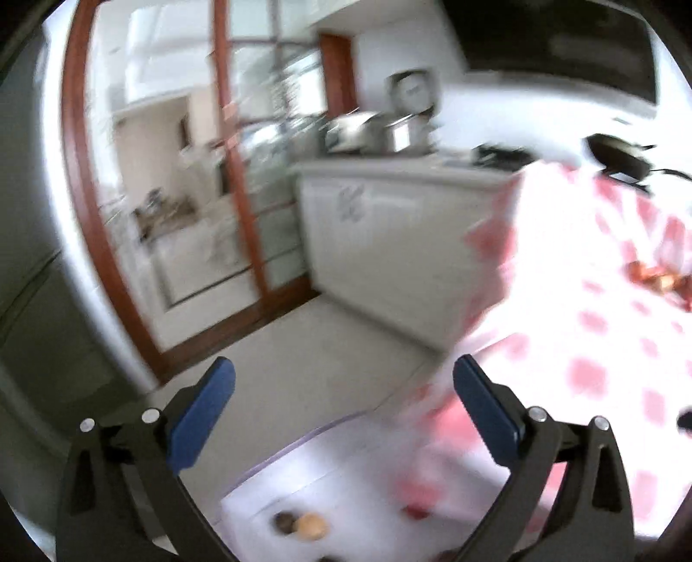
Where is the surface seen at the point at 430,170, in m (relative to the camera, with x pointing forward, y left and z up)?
(0.690, -0.244, 0.328)

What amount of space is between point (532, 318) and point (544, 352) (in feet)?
0.17

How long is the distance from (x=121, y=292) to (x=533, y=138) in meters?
1.93

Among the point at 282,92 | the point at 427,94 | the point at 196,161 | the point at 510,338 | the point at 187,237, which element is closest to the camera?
the point at 510,338

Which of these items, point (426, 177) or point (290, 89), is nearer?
point (426, 177)

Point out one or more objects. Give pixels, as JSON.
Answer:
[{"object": "red fruit", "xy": [414, 509]}, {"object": "dark fruit", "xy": [283, 521]}, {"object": "yellow fruit", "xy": [310, 525]}]

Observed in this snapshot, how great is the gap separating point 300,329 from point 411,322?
59.3 centimetres

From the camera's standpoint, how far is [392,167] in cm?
78.8

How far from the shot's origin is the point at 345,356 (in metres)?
1.16

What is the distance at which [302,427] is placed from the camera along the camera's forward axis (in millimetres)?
872

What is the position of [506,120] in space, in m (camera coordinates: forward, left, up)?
(0.853, -0.710, 0.724)

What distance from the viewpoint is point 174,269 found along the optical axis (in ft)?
7.43

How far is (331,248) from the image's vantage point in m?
1.27

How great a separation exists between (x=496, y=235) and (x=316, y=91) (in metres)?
1.55

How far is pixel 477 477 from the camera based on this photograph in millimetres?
139

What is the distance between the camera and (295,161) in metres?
1.39

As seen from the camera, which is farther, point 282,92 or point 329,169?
point 282,92

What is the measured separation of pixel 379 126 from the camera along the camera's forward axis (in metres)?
0.93
